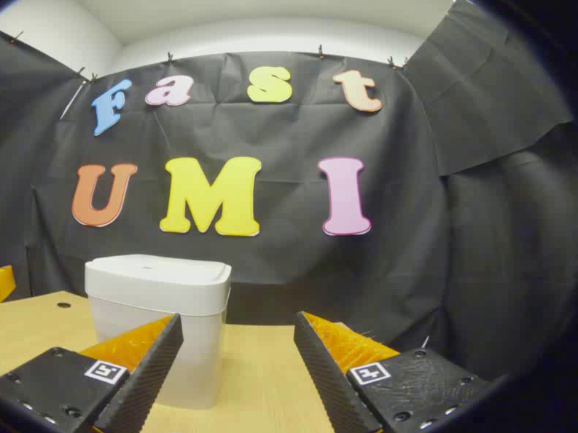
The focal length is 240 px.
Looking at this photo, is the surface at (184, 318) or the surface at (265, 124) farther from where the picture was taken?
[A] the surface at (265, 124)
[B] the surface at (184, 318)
[A] the surface at (265, 124)
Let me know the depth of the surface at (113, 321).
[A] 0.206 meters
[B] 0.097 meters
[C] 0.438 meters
[A] 0.206 meters
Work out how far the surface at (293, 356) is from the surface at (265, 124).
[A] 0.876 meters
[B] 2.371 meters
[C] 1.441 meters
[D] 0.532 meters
[A] 0.876 meters
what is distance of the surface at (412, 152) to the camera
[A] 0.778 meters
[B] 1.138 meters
[A] 0.778 meters
